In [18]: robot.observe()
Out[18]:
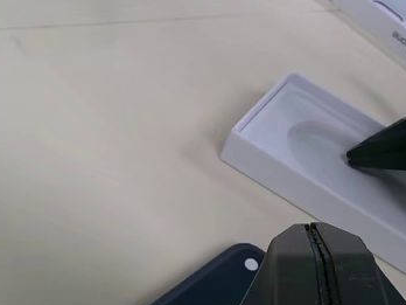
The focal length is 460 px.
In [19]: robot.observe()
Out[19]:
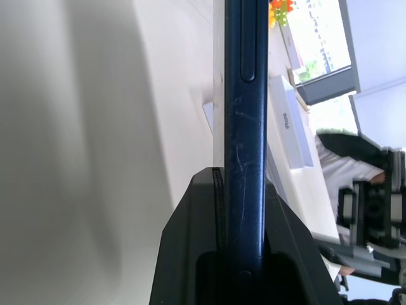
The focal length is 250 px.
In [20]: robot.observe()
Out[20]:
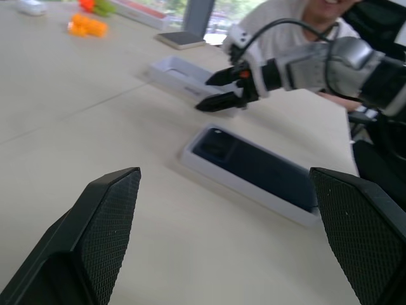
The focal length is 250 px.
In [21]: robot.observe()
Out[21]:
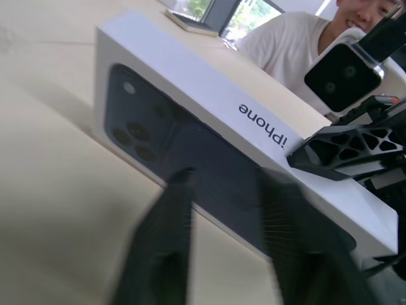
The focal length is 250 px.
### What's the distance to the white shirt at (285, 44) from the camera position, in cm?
Around 80.8 cm.

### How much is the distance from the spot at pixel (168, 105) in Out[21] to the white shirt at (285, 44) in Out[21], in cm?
It comes to 81.1 cm.

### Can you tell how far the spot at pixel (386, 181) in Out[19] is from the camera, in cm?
Roughly 20.0 cm from the viewpoint.

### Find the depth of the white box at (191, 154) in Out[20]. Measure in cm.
The depth is 27.9 cm.

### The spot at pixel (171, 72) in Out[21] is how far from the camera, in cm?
It's roughly 12.1 cm from the lens.

